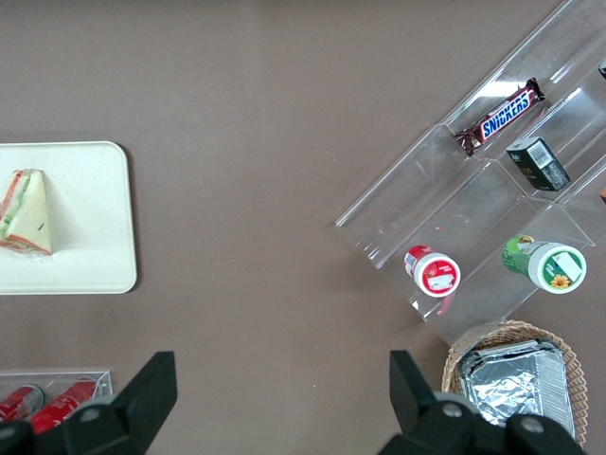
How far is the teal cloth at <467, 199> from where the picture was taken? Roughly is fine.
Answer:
I'd need a view that shows the teal cloth, and this one doesn't.
